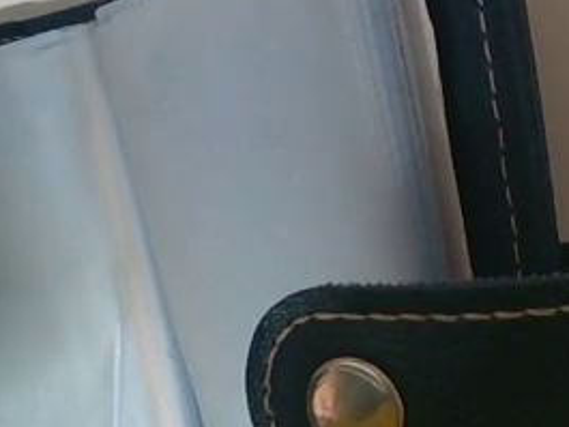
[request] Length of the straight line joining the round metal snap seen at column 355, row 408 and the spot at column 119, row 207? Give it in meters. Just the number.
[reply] 0.080
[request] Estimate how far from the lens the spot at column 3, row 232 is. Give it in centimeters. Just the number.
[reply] 15.8
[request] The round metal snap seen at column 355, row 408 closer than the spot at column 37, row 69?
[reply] Yes
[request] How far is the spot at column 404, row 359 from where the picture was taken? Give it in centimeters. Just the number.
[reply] 6.7
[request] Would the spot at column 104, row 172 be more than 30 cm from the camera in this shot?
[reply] No
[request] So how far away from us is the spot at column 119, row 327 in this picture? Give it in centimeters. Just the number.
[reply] 14.7
